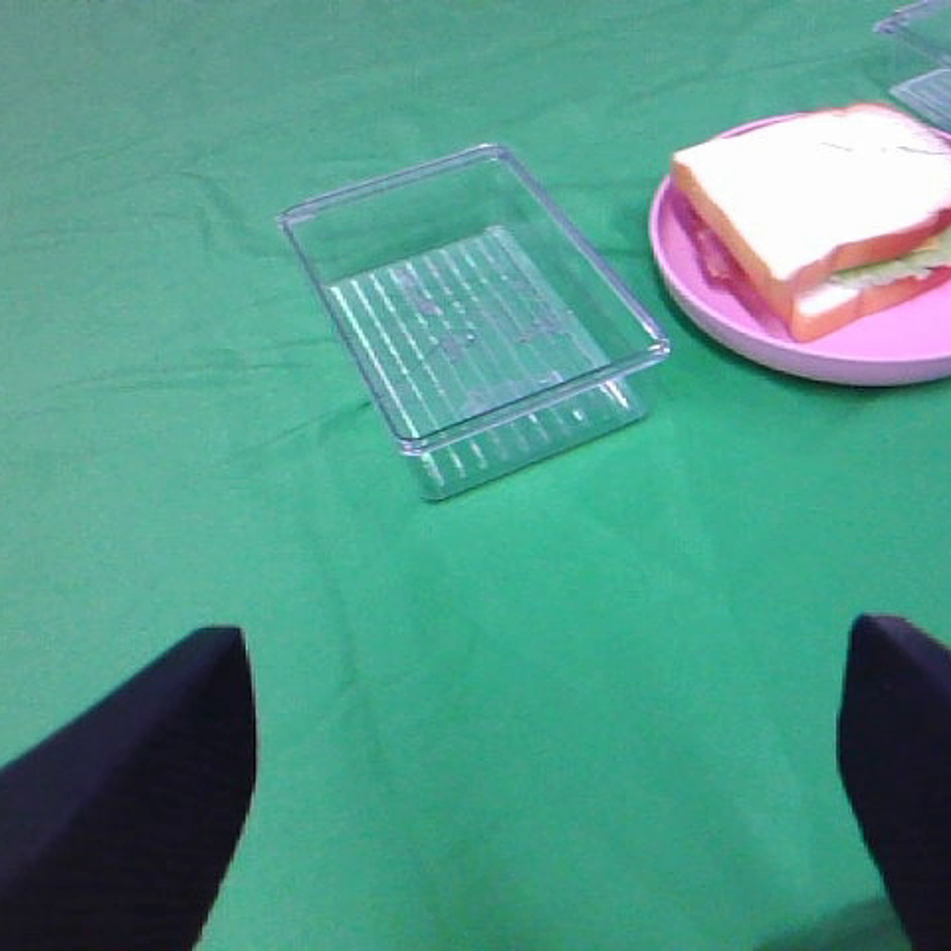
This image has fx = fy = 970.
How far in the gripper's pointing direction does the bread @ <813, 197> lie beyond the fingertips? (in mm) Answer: About 409 millimetres, forward only.
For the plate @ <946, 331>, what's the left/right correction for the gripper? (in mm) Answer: 210 millimetres to the right, approximately.
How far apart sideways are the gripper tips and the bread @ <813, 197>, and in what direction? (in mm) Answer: 144 millimetres to the right, roughly.
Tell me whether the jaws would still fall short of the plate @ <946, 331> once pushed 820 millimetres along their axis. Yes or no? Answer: No
